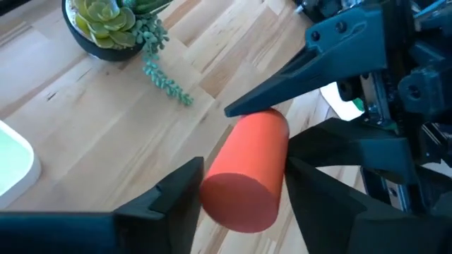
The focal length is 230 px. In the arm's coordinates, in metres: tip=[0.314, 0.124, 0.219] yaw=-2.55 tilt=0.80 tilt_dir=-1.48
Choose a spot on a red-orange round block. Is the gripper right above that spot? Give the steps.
Red-orange round block: pixel (251, 166)
Where the gripper would land: (248, 168)
Error right in the image ≈ -0.015 m
Error up in the image ≈ -0.004 m
Image right, in the arm's axes = (cos(yaw), sin(yaw)) = (cos(-2.55), sin(-2.55)) = (-0.830, -0.558)
Image up, in the arm's axes = (-sin(yaw), cos(yaw)) = (0.558, -0.830)
Move = error right × image right + error up × image up = -0.015 × (-0.830, -0.558) + (-0.004) × (0.558, -0.830) = (0.010, 0.012) m
Goal = tip + move = (0.314, 0.124) + (0.010, 0.012) = (0.324, 0.136) m
Length of the move = √(0.010² + 0.012²) = 0.016 m
Lined up (within 0.02 m)? 0.016 < 0.02, so yes
